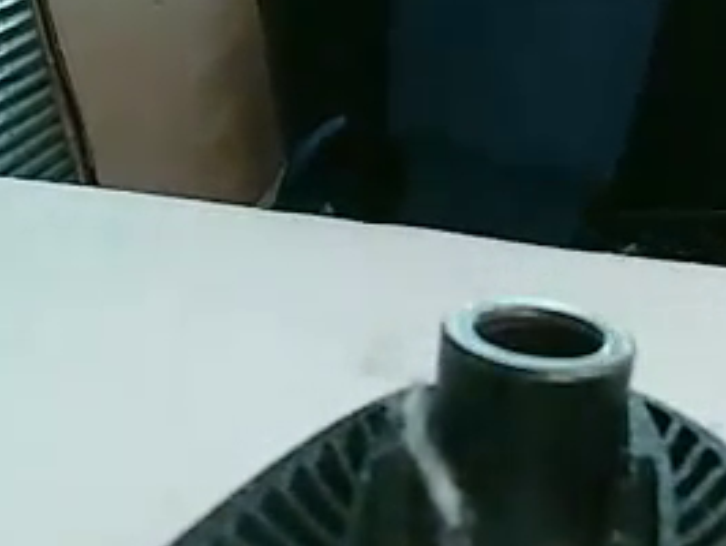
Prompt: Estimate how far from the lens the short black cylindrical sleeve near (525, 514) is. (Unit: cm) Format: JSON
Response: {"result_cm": 12.5}

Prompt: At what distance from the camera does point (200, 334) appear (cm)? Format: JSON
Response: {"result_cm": 45.6}

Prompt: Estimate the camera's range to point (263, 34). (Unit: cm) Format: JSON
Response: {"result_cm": 181.6}

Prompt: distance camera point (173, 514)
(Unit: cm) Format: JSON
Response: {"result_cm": 36.7}

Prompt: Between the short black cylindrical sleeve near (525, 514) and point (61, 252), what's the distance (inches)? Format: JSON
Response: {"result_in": 16.5}

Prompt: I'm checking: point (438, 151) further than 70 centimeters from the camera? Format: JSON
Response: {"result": false}

